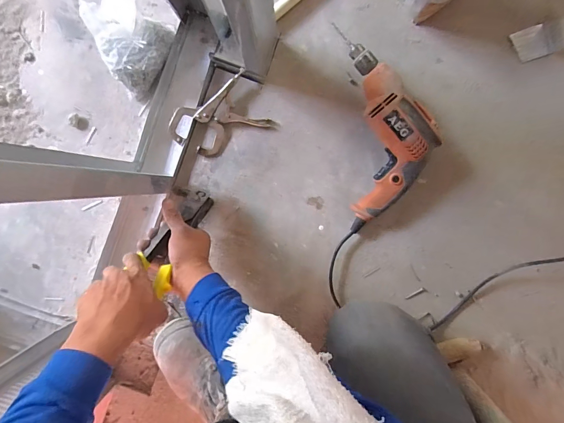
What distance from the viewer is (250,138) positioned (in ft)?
1.950

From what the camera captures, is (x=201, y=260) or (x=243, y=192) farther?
(x=243, y=192)

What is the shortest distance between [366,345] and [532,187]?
0.385m

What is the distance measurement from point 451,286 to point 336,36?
488mm

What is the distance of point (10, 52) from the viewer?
1.901 ft

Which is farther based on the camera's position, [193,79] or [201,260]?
[193,79]

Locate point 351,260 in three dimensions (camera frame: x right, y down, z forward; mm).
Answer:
(126, 89, 611)

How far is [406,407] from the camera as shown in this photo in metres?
0.418

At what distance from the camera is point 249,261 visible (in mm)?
610

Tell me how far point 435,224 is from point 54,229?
681mm

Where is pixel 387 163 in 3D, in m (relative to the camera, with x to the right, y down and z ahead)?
(0.178, -0.081, 0.567)

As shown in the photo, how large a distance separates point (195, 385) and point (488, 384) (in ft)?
1.764

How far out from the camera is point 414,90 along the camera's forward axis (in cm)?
59.3

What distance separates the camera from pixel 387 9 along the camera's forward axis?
0.571m

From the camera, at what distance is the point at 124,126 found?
0.598m

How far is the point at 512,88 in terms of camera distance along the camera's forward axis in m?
0.577

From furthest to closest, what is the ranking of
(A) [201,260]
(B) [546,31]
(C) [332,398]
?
(B) [546,31], (A) [201,260], (C) [332,398]

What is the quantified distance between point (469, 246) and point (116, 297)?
56.9cm

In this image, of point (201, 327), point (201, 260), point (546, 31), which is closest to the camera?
point (201, 327)

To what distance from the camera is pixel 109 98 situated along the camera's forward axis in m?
0.592

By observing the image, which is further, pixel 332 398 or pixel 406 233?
pixel 406 233

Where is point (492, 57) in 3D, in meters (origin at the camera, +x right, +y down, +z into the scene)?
(0.366, -0.267, 0.585)

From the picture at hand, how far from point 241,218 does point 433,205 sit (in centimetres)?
33.7
